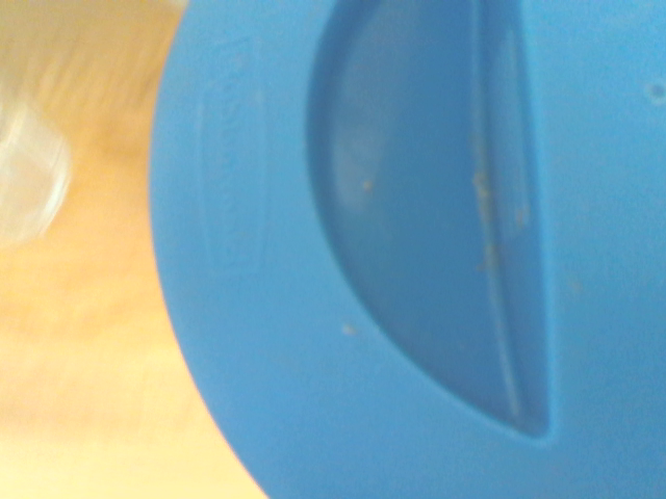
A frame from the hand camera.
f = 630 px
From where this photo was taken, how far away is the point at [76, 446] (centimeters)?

About 37.2 cm from the camera.

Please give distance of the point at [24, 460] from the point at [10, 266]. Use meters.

About 0.117 m.

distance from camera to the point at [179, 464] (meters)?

The camera is 0.367 m from the point at [179, 464].

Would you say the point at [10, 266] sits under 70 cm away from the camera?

Yep.

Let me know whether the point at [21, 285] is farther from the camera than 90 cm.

Nope.

